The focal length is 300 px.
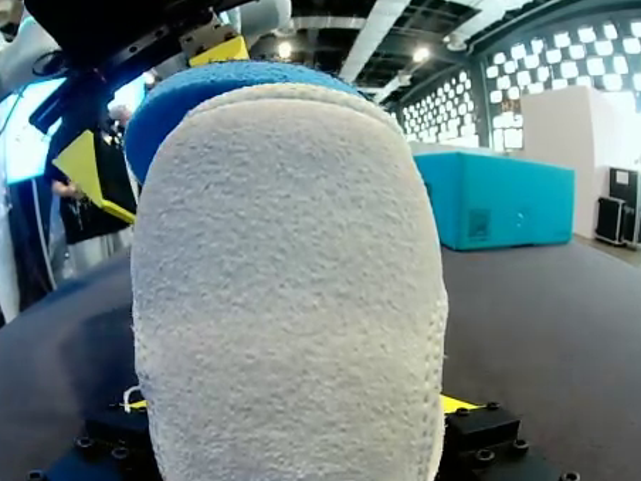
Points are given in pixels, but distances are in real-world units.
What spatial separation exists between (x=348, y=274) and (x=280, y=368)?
1.9cm

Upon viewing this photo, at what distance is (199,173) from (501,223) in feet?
1.499

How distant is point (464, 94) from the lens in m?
5.420

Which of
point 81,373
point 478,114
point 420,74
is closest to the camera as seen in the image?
point 81,373

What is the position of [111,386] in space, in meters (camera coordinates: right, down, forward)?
(-0.138, 0.092, 0.143)

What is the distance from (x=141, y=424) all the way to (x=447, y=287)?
0.934 ft

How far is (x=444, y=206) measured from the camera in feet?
1.398

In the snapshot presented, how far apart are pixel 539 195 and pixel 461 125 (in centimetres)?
650.1

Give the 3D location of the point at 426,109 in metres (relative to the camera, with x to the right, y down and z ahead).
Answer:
(2.570, -3.239, 6.500)

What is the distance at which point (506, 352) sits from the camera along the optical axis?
16.4 centimetres

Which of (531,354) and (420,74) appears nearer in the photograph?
(531,354)

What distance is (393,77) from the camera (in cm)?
647.5

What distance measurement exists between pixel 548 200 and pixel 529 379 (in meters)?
0.410

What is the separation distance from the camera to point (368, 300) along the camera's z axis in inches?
1.90

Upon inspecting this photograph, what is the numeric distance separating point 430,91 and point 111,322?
7.649m

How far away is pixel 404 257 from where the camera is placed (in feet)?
0.170

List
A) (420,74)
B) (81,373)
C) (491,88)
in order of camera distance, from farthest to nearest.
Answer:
1. (420,74)
2. (491,88)
3. (81,373)

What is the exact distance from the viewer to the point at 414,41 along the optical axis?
4.847 m

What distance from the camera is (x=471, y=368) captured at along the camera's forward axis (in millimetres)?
155

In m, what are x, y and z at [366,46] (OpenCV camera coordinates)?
(0.937, -3.850, 4.932)

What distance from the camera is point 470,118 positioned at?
546.5cm

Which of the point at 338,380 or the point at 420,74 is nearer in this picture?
the point at 338,380
